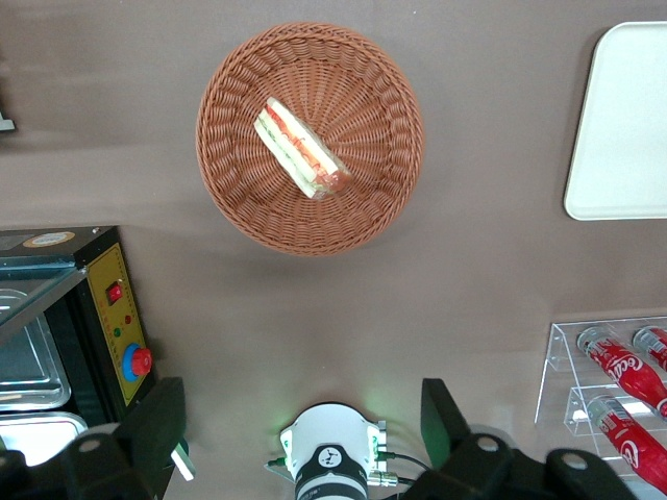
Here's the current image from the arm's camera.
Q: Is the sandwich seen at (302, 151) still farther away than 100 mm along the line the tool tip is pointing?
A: yes
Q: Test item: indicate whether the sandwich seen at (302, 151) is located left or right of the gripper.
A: It's left for the sandwich seen at (302, 151).
